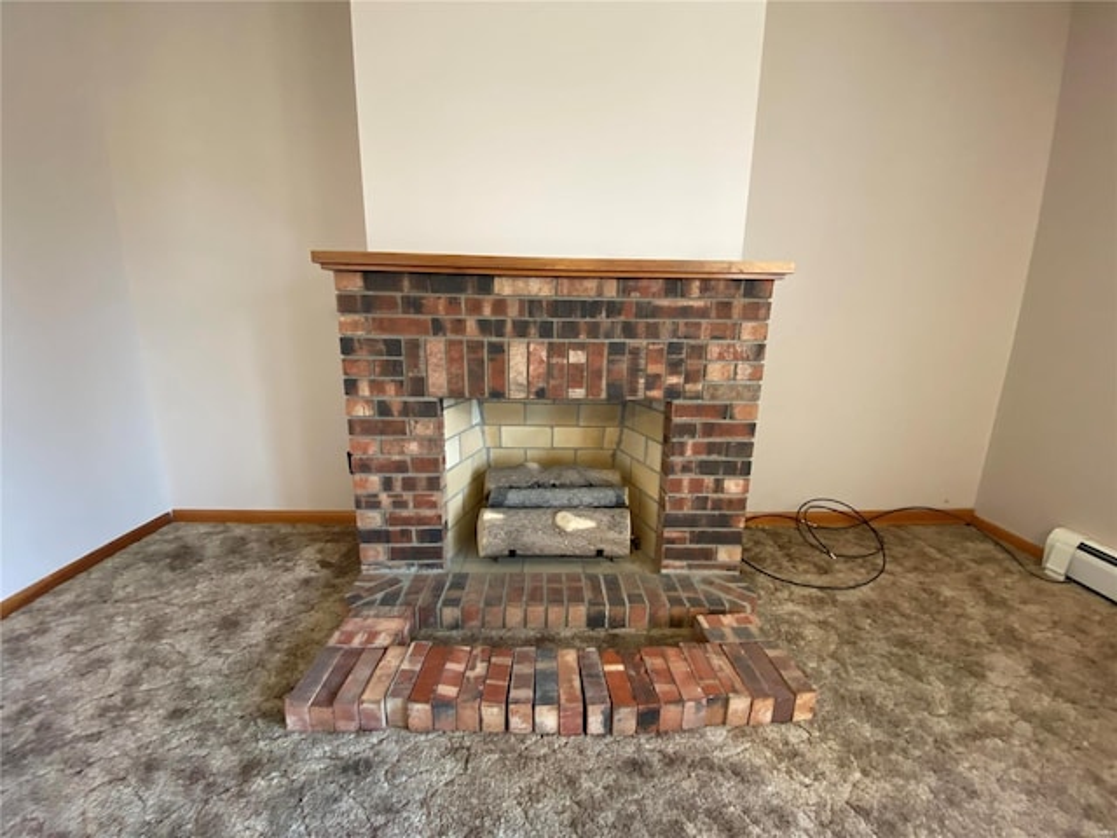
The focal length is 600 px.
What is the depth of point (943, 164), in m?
2.266
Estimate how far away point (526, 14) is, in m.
1.692
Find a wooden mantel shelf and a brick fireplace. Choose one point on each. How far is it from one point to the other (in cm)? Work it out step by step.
Wooden mantel shelf: pixel (552, 264), depth ~ 167.3 cm
Brick fireplace: pixel (557, 370), depth ~ 178.8 cm
Gap across the image ~ 28.8 cm
Depth gap = 178.8 - 167.3 = 11.5 cm
Total distance = sqrt(gap across the image**2 + depth gap**2) = sqrt(28.8**2 + 11.5**2) = 31.0 cm
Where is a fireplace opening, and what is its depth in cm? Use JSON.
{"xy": [550, 451], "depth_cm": 224.2}
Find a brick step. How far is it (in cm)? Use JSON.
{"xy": [547, 685], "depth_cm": 148.4}
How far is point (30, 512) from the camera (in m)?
1.953
